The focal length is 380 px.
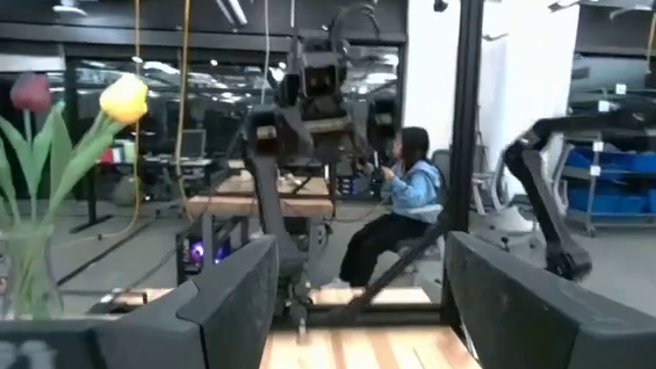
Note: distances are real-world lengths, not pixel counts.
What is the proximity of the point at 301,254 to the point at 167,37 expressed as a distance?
473.0 cm

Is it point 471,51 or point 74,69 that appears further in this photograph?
point 74,69

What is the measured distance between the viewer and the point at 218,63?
4742 millimetres

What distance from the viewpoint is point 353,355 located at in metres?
0.697

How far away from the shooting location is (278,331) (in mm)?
770

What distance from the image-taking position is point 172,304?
0.217 feet

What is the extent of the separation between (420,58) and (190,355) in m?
4.795

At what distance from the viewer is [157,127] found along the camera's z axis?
4.735 meters

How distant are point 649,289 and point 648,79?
298.8 centimetres

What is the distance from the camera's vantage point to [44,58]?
452.0cm

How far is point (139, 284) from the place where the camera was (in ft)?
9.320

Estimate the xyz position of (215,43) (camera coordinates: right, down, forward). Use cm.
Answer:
(-140.4, -176.0, 467.9)

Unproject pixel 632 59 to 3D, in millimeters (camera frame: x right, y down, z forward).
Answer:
(3833, -1573, 4647)

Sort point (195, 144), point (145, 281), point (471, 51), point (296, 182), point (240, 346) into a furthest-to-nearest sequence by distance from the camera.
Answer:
point (195, 144)
point (145, 281)
point (296, 182)
point (471, 51)
point (240, 346)

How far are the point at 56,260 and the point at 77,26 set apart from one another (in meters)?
2.921

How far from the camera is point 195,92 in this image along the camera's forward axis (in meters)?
4.752

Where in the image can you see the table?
(261, 204)

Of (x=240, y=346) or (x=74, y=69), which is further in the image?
(x=74, y=69)
